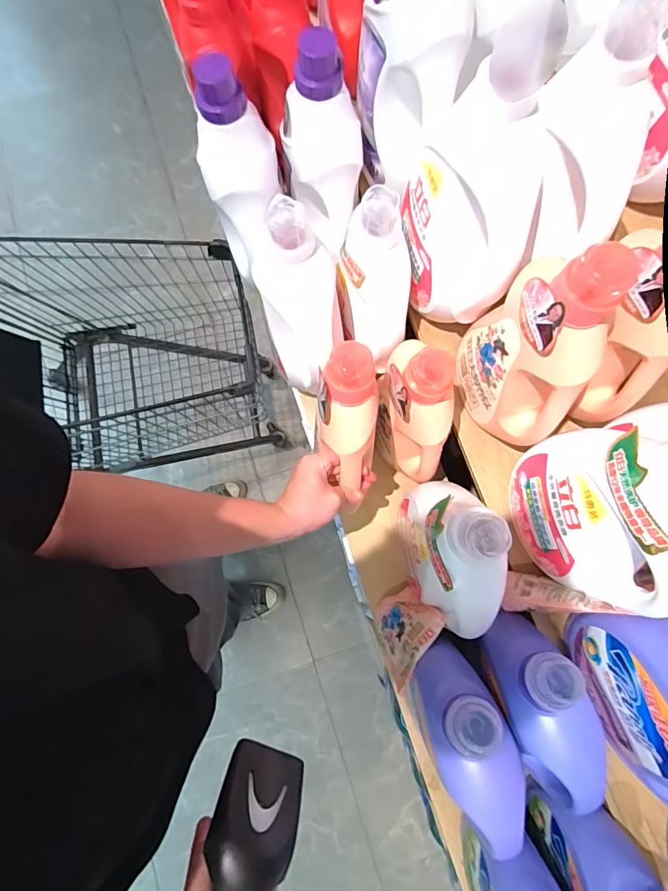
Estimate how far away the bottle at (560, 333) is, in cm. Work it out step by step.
Opposite edges: (620, 242), (488, 433)
Real size ≈ 26.6 cm
Size in the image = sqrt((620 - 488)^2 + (433 - 242)^2) = 232 px
Focal length ≈ 440 px
Distance from the camera = focal length * real size / size in the image = 440 * 26.6 / 232 = 50.4 cm
